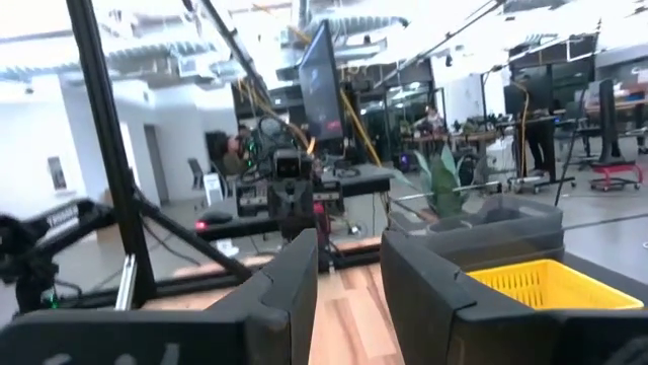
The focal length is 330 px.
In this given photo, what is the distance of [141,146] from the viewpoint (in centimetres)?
447.2

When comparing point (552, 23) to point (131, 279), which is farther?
point (552, 23)

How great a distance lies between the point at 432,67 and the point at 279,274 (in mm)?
5583

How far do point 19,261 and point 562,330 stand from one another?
945 mm

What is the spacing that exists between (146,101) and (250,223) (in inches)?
165.46

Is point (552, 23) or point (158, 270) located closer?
point (158, 270)

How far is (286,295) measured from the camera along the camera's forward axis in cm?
6.3

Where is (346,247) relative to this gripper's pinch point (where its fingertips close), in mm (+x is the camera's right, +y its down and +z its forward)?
(54, 141, 721)

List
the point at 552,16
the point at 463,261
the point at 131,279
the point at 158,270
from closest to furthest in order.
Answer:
1. the point at 463,261
2. the point at 131,279
3. the point at 158,270
4. the point at 552,16

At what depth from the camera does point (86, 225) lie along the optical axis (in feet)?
2.495

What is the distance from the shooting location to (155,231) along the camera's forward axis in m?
0.767

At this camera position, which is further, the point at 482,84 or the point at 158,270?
the point at 482,84

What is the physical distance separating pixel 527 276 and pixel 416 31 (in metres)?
5.051

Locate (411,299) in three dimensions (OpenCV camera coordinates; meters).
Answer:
(0.022, 0.028, 0.080)

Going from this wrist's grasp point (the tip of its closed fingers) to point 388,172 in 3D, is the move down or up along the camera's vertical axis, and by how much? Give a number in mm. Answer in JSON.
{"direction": "up", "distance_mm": 60}

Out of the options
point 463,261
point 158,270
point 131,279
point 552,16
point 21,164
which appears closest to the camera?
point 463,261

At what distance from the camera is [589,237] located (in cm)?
257.3

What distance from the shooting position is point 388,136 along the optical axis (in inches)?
204.61

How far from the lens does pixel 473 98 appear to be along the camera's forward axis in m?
4.991

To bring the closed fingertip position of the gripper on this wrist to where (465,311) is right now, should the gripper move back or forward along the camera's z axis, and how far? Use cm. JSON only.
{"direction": "back", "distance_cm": 5.1}

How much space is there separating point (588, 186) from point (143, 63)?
5886 millimetres

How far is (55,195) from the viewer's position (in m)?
4.082

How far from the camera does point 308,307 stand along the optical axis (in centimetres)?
7.9

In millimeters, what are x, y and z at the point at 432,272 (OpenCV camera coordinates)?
(25, 20, 74)

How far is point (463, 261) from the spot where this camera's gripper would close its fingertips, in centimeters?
33.9

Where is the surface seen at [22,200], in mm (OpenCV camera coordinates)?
(-3662, 189, 3986)

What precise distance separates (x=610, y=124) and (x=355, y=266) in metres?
4.049
